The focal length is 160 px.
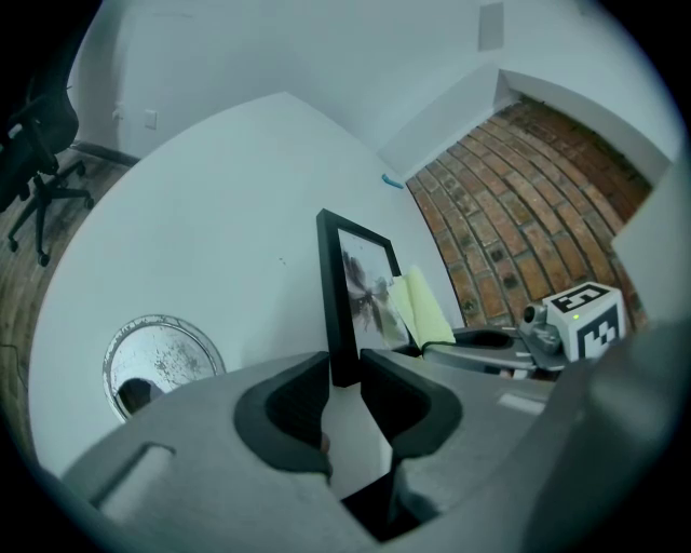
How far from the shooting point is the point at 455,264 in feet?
1.398

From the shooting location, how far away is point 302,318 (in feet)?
0.343

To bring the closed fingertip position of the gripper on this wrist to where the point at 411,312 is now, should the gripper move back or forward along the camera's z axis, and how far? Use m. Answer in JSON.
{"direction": "forward", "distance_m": 0.054}

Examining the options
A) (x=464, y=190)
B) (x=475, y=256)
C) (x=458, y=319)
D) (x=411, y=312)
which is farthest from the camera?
(x=464, y=190)

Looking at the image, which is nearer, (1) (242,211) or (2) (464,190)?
(1) (242,211)

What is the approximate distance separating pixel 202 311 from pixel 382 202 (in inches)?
13.08

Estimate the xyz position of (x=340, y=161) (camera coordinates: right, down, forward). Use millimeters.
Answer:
(-9, -213, 274)

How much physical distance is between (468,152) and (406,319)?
71.1 centimetres

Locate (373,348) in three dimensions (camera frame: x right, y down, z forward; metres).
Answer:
(0.022, 0.059, 0.120)

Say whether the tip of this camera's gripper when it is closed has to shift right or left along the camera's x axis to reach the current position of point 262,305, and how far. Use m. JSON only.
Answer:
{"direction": "left", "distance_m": 0.058}

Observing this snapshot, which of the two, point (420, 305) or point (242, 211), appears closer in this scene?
point (242, 211)

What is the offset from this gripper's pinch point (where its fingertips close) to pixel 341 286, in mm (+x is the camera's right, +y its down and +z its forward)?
(-11, -43, 12)

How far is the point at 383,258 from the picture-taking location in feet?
0.627

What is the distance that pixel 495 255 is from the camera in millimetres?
341

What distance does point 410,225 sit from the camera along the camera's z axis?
378 millimetres

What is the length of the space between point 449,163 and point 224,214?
75.9 centimetres

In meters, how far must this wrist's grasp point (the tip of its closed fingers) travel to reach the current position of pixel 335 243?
0.085

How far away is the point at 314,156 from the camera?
21.8 centimetres

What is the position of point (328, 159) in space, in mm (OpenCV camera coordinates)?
(-28, -194, 244)

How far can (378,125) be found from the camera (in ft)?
1.616

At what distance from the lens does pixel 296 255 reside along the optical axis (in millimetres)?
123

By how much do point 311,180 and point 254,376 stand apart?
0.656 ft

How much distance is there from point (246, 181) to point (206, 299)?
0.347ft

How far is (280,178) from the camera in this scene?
0.483ft

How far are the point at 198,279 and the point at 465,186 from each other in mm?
687

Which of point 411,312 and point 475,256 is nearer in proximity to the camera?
point 411,312

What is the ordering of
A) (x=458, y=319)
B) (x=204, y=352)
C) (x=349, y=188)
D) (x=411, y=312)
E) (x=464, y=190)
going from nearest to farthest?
(x=204, y=352), (x=411, y=312), (x=349, y=188), (x=458, y=319), (x=464, y=190)
